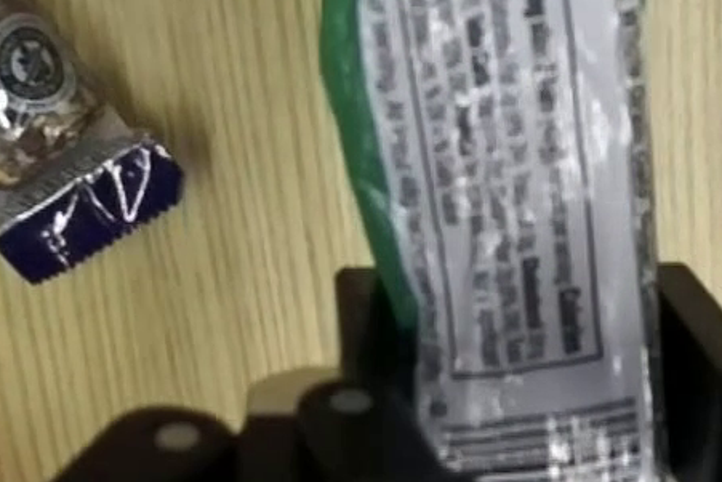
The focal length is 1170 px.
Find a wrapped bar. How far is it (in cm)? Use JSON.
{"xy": [511, 119], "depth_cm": 13.5}
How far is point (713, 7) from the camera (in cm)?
26.1
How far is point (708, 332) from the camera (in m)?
0.144
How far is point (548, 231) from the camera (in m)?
0.140
